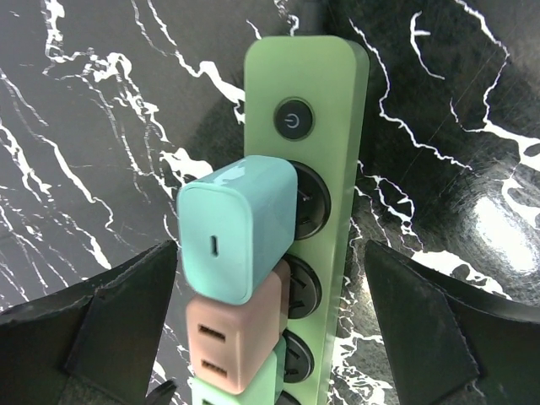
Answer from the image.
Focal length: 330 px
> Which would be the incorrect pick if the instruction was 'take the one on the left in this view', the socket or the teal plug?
the socket
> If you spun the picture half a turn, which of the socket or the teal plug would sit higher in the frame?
the teal plug
